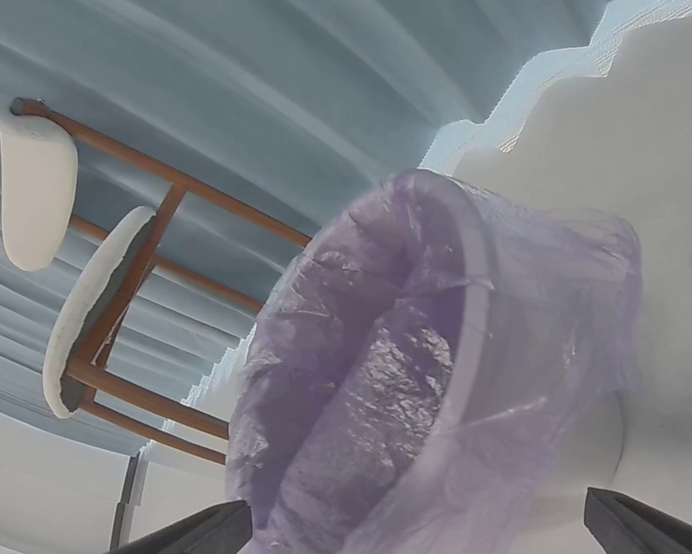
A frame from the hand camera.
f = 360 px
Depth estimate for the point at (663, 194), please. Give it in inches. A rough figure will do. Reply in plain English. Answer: The range from the camera to the point at (663, 194) is 11 inches.
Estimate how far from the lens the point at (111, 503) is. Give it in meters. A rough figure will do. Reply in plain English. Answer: The distance between the lens and the point at (111, 503) is 3.02 meters.
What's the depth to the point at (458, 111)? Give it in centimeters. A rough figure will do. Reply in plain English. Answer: Measured from the camera, the point at (458, 111) is 60 centimeters away.
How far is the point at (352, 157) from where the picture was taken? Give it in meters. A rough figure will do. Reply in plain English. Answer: From where the picture was taken, the point at (352, 157) is about 0.68 meters away.
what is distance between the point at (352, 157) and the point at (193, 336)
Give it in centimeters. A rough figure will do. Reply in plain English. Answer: The segment joining the point at (352, 157) and the point at (193, 336) has a length of 85 centimeters.
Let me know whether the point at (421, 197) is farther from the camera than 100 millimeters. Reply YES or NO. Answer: YES
